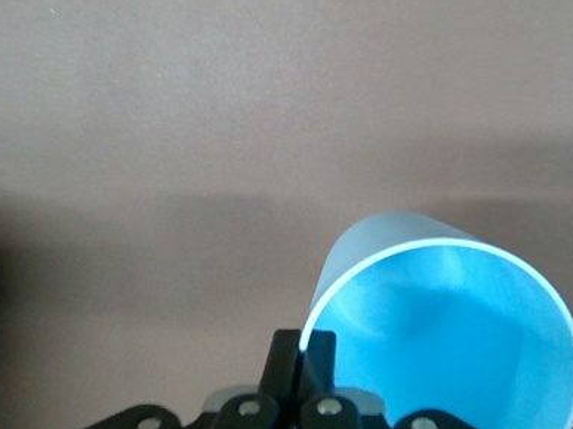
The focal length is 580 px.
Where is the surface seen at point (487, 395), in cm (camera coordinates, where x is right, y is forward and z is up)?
(6.3, 17.8, -5.6)

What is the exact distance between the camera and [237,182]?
0.33 meters

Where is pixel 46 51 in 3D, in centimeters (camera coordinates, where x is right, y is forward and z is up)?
(-13.8, 33.6, 9.5)

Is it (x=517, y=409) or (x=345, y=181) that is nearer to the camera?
(x=517, y=409)

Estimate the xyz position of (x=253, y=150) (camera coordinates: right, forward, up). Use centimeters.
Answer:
(-1.8, 32.8, 3.7)

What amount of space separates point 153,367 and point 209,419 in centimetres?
25.0

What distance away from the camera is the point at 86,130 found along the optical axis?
1.121 feet

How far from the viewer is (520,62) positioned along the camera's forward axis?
0.29m

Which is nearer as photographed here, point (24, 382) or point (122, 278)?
point (122, 278)

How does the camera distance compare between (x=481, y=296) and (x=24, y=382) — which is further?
(x=24, y=382)

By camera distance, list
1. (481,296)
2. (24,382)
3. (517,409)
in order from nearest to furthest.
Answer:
(517,409), (481,296), (24,382)

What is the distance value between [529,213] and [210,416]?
0.24 meters

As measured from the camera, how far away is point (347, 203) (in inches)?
12.80

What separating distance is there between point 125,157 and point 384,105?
6.01 inches

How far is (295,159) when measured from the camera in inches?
12.80

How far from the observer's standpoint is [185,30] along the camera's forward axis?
0.32m

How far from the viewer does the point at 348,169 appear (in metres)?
0.32

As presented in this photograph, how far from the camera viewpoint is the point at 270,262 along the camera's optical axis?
1.113 feet

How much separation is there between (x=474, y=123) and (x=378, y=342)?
0.14 m

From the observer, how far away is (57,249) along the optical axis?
14.14 inches

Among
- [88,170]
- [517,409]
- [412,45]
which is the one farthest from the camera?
[88,170]

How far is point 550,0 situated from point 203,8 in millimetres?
189

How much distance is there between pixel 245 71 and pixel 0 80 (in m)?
0.14
